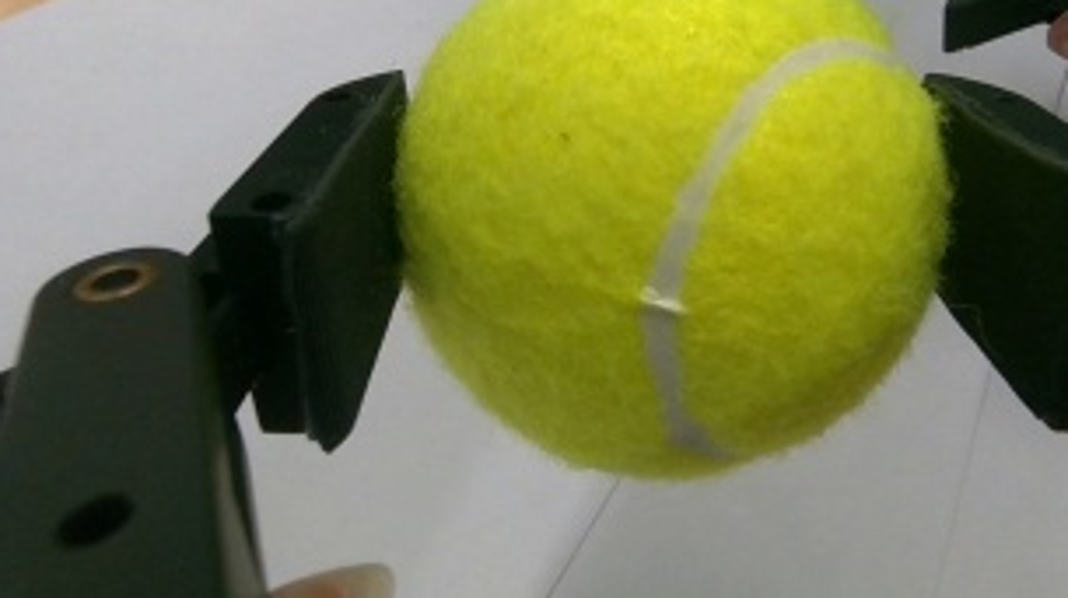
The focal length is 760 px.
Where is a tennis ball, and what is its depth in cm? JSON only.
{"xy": [670, 169], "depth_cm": 7.1}
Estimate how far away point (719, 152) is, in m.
0.071
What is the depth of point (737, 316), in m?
0.072
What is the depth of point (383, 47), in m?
0.330
